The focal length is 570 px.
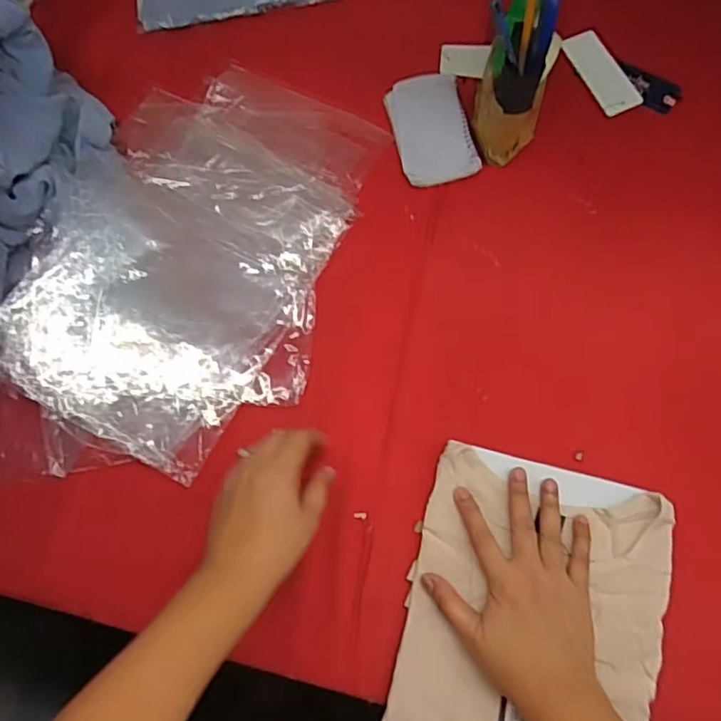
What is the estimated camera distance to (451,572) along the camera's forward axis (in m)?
0.517

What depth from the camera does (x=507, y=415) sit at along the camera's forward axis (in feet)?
1.913

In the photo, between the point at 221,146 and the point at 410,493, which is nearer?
the point at 410,493

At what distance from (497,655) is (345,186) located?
19.65 inches

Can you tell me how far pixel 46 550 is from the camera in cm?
56.3

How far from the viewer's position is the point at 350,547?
54.0 centimetres

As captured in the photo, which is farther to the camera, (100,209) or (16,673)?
(16,673)

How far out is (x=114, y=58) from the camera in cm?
73.3

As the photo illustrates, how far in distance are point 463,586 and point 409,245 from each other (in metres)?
0.353

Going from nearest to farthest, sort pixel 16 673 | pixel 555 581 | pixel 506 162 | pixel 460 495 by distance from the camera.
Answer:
pixel 555 581 → pixel 460 495 → pixel 506 162 → pixel 16 673

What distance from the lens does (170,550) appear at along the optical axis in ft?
1.840

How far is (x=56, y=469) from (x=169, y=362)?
0.153 metres

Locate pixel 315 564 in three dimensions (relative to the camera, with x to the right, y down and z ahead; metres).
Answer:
(-0.041, 0.190, 0.531)

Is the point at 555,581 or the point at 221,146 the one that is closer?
the point at 555,581

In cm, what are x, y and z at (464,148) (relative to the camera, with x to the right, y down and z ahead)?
(12.0, -24.4, 65.6)

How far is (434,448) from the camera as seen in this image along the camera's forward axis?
1.849 feet

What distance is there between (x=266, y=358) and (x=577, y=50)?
51.8 centimetres

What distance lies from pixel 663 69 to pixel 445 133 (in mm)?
270

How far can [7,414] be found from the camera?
23.39 inches

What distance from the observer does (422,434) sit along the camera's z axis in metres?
0.569

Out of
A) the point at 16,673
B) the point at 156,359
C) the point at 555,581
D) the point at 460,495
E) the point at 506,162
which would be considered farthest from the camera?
the point at 16,673

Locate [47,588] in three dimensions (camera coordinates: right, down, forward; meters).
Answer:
(-0.305, 0.222, 0.555)

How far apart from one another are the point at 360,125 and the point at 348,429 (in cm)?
36.3
